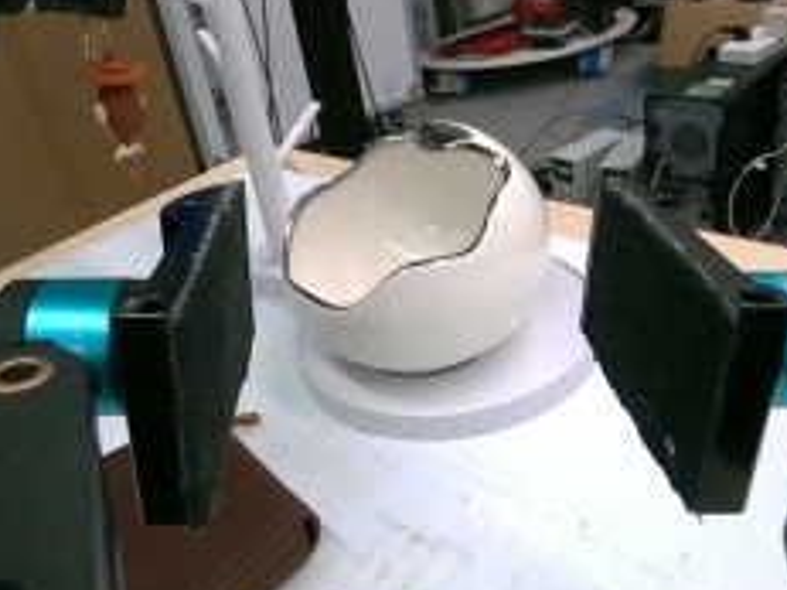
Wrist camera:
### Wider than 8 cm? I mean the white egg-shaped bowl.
Yep.

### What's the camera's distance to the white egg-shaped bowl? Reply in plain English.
Judging by eye, the white egg-shaped bowl is 42 cm from the camera.

